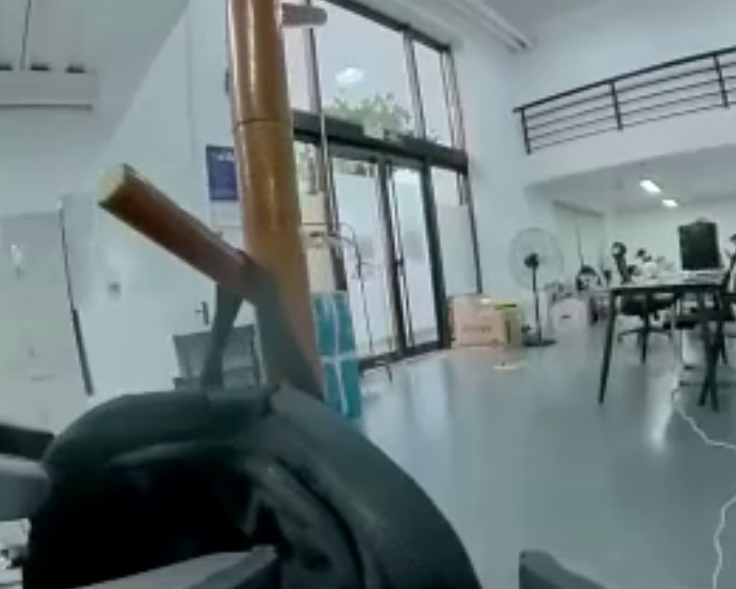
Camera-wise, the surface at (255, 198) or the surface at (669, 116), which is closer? The surface at (255, 198)
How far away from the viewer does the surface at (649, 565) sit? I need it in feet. About 3.1 ft
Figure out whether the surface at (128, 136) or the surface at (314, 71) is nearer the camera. The surface at (128, 136)
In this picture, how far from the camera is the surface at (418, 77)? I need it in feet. About 17.8 ft
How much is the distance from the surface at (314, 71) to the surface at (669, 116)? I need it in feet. About 14.3 ft
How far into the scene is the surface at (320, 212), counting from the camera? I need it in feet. About 13.6 ft
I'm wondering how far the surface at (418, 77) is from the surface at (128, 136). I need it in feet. About 12.9 ft
